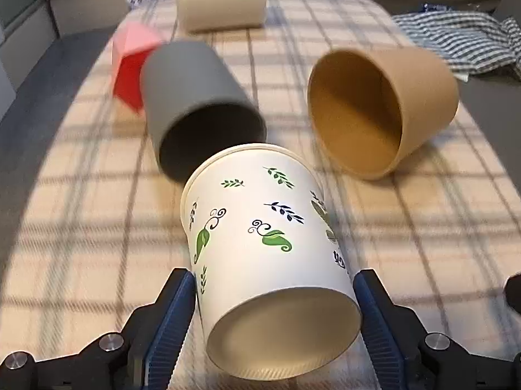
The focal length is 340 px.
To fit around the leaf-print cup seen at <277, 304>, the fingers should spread 5.0 cm.
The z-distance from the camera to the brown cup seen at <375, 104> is 27.3 cm.
